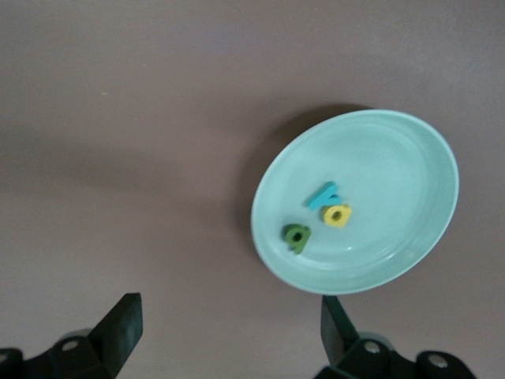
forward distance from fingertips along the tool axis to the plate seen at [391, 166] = 0.137 m.
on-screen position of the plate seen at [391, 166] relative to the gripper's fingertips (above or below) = Above.
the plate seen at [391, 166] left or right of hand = Right.
